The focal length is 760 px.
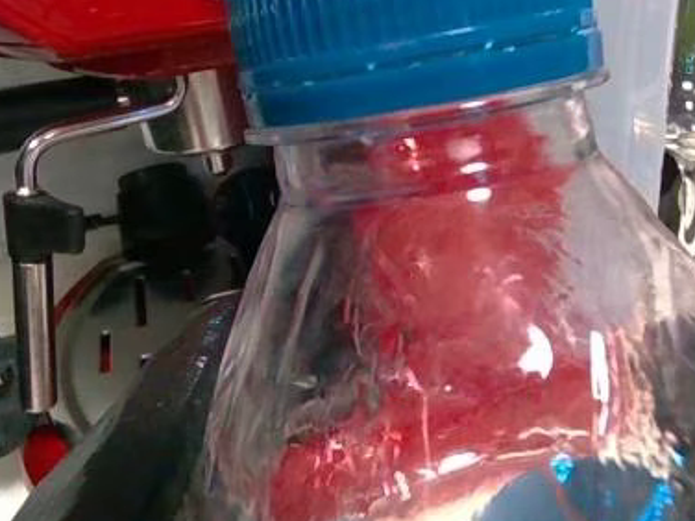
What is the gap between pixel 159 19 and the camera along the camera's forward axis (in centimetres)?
17.5

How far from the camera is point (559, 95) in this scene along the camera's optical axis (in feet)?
0.205

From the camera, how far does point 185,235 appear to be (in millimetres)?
355

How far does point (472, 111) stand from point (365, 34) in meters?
0.011

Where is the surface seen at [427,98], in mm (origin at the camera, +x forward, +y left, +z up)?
(60, -7, 13)

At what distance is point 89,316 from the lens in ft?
1.157

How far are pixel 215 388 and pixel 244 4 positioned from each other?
36 mm

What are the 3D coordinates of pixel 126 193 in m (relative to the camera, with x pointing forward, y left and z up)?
(0.363, 0.103, 0.032)

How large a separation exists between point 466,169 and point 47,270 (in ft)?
0.628

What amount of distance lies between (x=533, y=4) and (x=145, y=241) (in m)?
0.319

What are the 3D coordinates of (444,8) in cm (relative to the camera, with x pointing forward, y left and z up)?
(5.7, -0.8, 2.0)

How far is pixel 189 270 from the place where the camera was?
355mm

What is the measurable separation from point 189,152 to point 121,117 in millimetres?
23

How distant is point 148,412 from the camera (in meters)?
0.073

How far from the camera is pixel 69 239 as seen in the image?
22.1 centimetres

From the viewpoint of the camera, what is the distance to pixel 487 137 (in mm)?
62

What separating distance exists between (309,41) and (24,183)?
185mm

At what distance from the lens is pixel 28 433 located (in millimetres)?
271
